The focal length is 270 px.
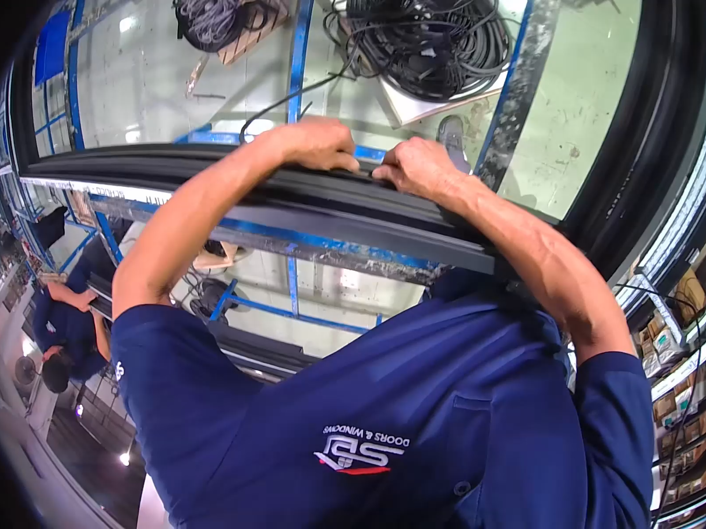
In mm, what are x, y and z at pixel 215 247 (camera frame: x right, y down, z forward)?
(-887, -105, 1588)

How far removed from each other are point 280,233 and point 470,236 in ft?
1.205

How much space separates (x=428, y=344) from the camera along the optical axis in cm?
24.8

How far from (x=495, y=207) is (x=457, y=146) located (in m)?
0.884

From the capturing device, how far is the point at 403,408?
0.183 meters

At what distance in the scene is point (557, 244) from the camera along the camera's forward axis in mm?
215

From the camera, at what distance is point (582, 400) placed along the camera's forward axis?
0.146 m

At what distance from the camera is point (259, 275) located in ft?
6.191

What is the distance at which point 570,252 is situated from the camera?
206mm

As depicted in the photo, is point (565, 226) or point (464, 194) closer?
point (464, 194)

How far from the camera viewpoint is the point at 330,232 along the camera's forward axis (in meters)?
0.316

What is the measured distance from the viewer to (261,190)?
332 millimetres

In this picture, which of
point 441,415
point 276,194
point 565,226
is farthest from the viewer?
point 565,226

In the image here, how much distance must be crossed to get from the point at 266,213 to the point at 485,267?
0.276m

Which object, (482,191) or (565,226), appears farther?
(565,226)

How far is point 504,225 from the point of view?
257 millimetres

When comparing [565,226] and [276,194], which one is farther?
[565,226]

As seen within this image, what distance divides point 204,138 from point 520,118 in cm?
128.4

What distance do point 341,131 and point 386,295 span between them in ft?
5.010

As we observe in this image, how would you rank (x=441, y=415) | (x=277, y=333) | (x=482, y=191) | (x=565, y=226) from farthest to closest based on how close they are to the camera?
(x=277, y=333)
(x=565, y=226)
(x=482, y=191)
(x=441, y=415)

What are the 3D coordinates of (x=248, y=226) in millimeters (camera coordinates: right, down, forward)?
(-218, -78, 535)

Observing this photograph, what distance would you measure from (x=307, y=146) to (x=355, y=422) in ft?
0.959

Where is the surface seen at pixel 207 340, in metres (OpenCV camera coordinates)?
(-0.141, 0.072, 0.225)
